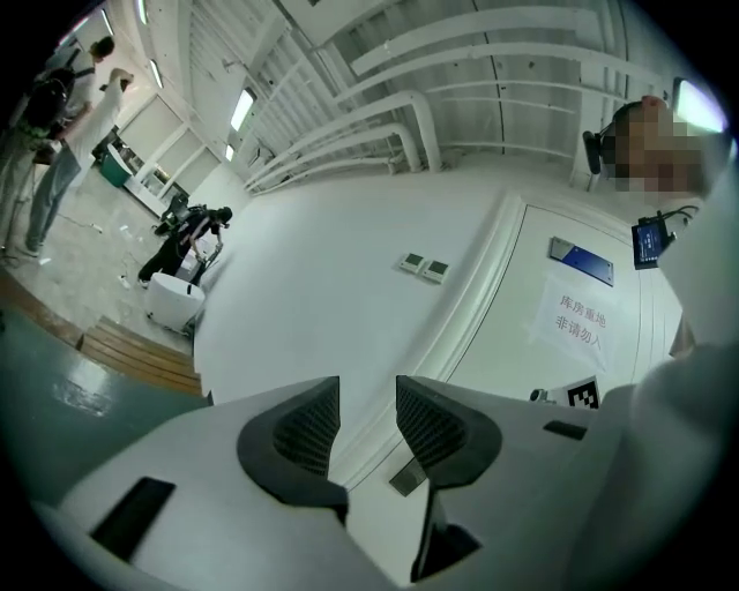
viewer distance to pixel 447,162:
37.3 in
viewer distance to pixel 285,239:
56.2 in
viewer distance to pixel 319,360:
26.9 in
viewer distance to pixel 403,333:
23.3 in
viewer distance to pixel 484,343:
18.3 in
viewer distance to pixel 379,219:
37.9 in
